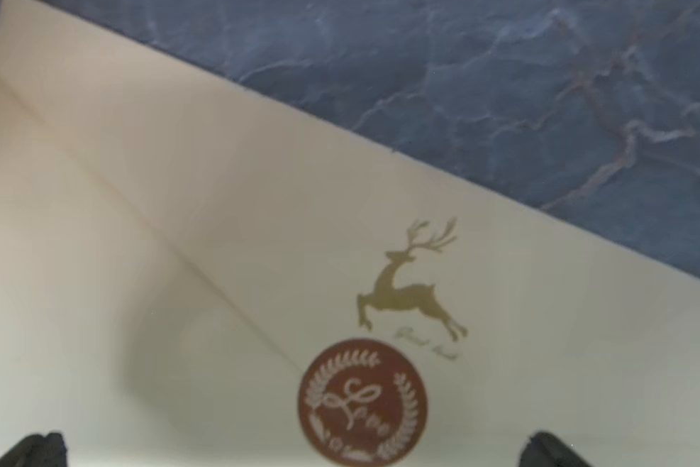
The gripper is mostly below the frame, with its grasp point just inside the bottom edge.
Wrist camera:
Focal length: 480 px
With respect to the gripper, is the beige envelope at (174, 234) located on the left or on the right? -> Left
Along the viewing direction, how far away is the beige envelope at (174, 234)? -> 4.5 inches
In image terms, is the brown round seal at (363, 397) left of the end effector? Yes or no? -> No
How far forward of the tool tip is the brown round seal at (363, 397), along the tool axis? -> 0.7 inches
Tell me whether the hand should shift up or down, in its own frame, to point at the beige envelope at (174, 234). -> Up
